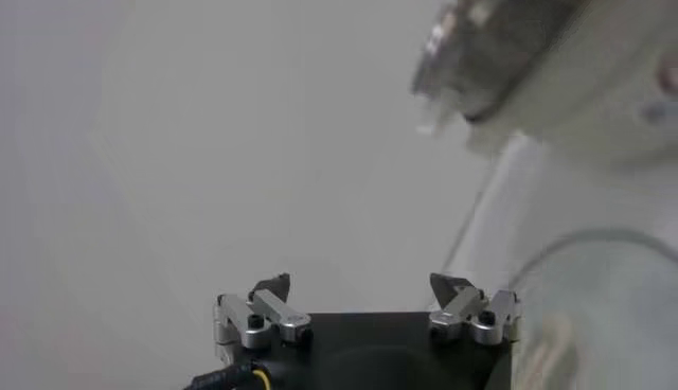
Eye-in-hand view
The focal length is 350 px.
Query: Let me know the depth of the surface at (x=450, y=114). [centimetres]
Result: 32.7 cm.
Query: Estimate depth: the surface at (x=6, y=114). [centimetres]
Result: 64.9 cm.
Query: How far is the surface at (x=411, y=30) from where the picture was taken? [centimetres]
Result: 63.7 cm.
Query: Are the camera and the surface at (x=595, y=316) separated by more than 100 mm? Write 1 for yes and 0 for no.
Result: 1
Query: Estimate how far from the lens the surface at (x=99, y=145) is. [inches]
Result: 26.3 in.
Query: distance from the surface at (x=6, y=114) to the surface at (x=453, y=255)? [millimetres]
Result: 886 mm.
